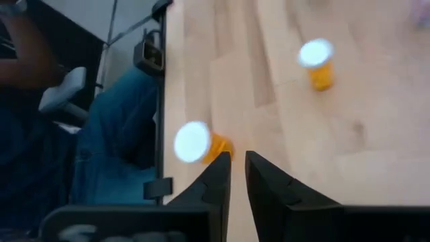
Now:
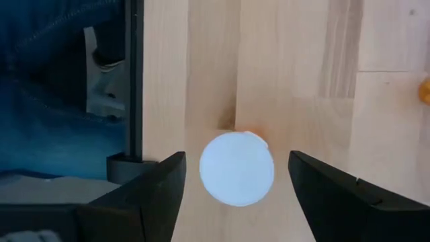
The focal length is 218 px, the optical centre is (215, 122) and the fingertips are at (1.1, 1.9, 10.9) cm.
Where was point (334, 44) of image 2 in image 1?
[257, 76]
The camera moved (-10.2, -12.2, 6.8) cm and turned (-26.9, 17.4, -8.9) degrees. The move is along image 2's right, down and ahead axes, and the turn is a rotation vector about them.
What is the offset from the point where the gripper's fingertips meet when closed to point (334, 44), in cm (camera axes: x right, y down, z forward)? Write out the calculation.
In image 1: (257, 76)
Lens distortion: small
With the camera's turn undone = (257, 76) rotated by (26.9, -17.4, 8.9) degrees = (209, -47)
Disparity in x = 209 - 334 = -125 px
Pixels from centre = 209 - 215 = -6 px
Depth = (focal length · move right - pixels from centre · move ahead) / disparity = (218 · (-10.2) - (-6) · 6.8) / (-125) = (-2223.6 - (-40.8)) / (-125) = -2182.8 / (-125) = 17.5 cm
Right of the camera = (x - centre x) · depth / focal length = (334 - 215) · 17.5 / 218 = 9.6 cm
Down from the camera = (y - centre y) · depth / focal length = (44 - 122) · 17.5 / 218 = -6.3 cm
From the fingertips = (right, down, depth) - fingertips = (9.6, -6.3, 17.5) - (1.1, 1.9, 10.9) = (8.5, -8.2, 6.6) cm
Is that point where the fingertips would close? no
